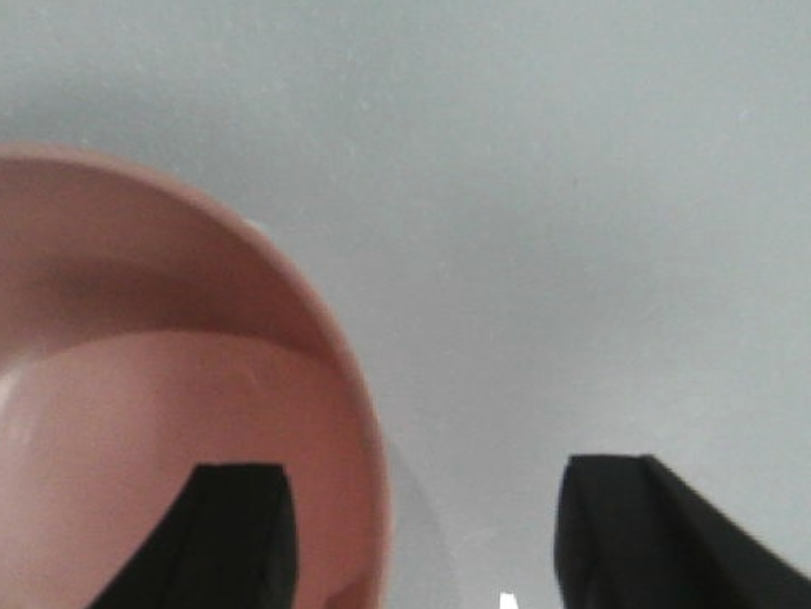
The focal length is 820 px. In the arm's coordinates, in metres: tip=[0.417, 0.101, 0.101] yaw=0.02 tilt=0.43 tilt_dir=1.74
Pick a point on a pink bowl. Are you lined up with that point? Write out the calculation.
Pink bowl: at (92, 333)
Where the gripper would land: (446, 453)
Gap right in the image ≈ -0.077 m
Gap up in the image ≈ 0.031 m
Image right, in the arm's axes = (cos(yaw), sin(yaw)) = (cos(0.02), sin(0.02)) = (1.000, 0.020)
Image up, in the arm's axes = (-sin(yaw), cos(yaw)) = (-0.020, 1.000)
Move = gap right × image right + gap up × image up = -0.077 × (1.000, 0.020) + 0.031 × (-0.020, 1.000) = (-0.078, 0.029) m
Target = tip + move = (0.417, 0.101) + (-0.078, 0.029) = (0.339, 0.130) m
Distance to move = √((-0.078)² + 0.029²) = 0.083 m
Lined up (within 0.02 m)? 0.083 ≥ 0.02, so no
